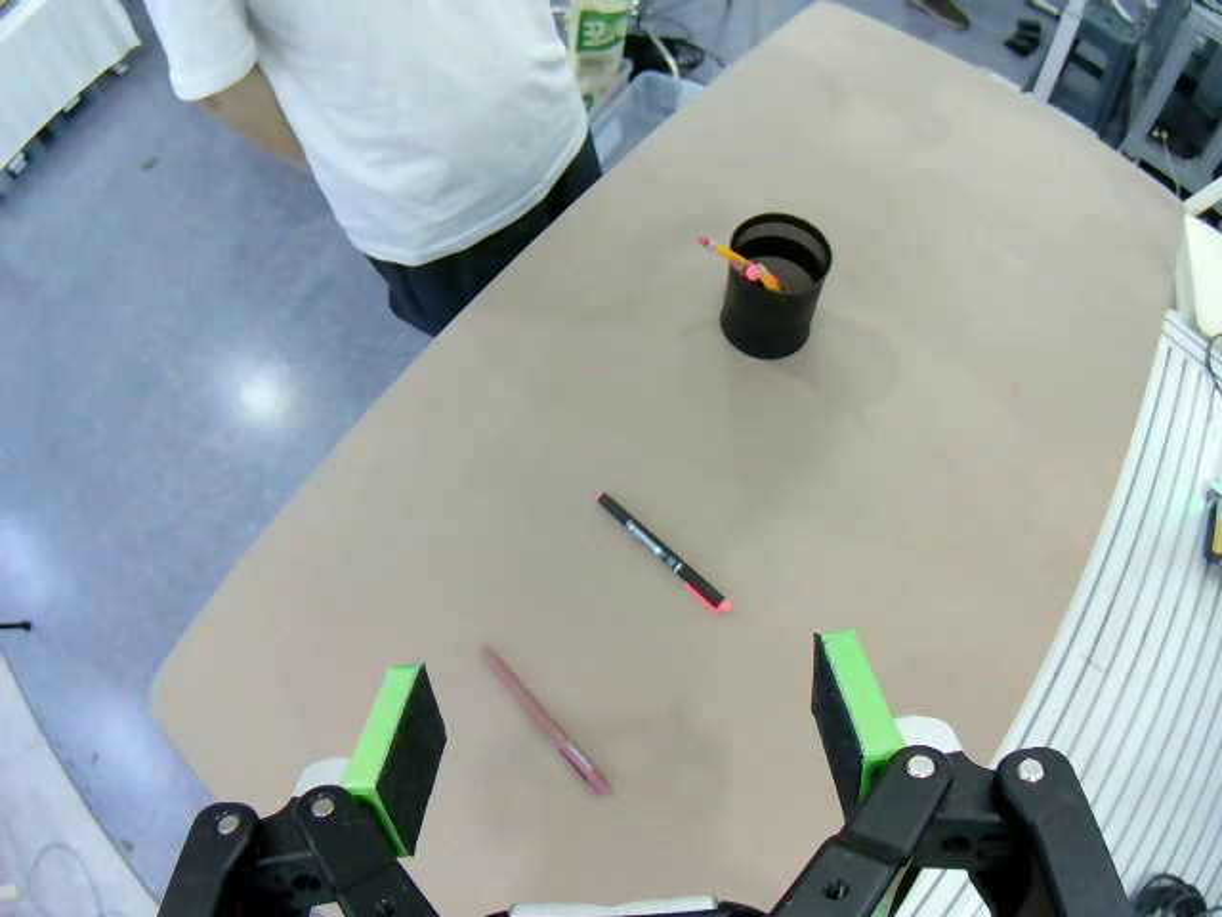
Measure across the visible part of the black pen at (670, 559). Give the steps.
Physical size ≈ 13.5 cm
Endpoints: (602, 494), (727, 612)
Apparent size = √((727 - 602)² + (612 - 494)²) = 172 px
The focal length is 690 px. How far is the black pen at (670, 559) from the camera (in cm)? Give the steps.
Distance = focal length × physical size / apparent size = 690 × 13.5 / 172 = 54.2 cm
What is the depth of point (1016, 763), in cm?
9.3
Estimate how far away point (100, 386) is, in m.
1.788
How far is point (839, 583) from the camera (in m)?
0.520
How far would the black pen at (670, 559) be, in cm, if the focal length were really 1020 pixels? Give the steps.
Distance = focal length × physical size / apparent size = 1020 × 13.5 / 172 = 80.1 cm
